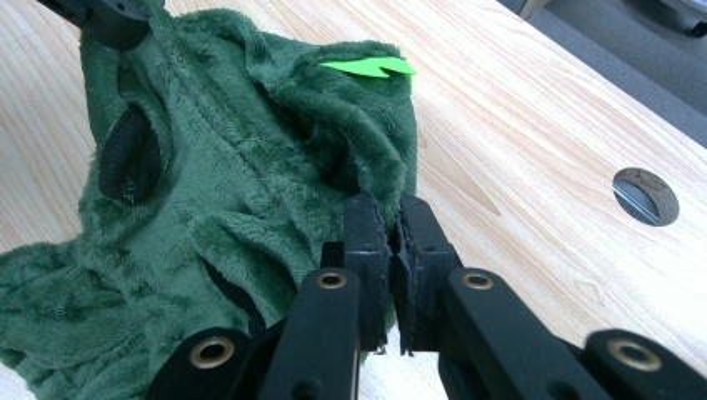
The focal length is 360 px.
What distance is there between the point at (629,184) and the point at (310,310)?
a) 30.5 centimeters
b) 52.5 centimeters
a
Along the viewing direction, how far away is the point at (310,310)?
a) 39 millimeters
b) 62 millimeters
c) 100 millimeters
b
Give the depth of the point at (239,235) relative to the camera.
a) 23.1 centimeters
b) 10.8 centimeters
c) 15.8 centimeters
b
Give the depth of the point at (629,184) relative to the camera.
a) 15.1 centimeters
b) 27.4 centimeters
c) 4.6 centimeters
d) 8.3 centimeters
b
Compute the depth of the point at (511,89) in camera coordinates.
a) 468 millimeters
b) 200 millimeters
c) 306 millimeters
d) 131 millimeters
c
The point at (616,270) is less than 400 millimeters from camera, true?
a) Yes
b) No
a
